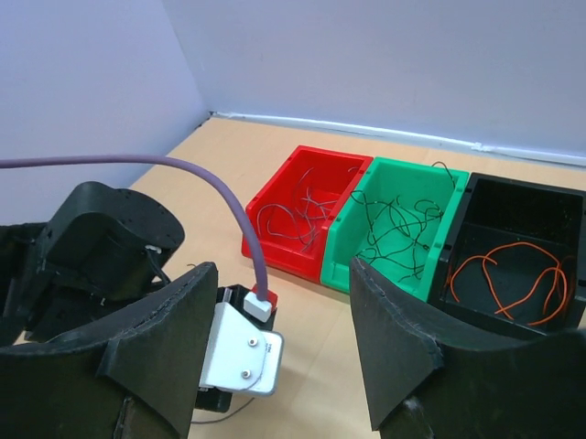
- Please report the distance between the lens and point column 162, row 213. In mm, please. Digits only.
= 251
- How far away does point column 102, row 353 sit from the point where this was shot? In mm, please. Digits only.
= 62
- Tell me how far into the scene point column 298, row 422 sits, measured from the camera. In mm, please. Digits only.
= 351
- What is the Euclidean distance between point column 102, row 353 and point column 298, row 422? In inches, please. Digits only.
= 13.3
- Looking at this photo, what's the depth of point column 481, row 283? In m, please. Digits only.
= 0.409
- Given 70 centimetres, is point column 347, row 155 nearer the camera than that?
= Yep
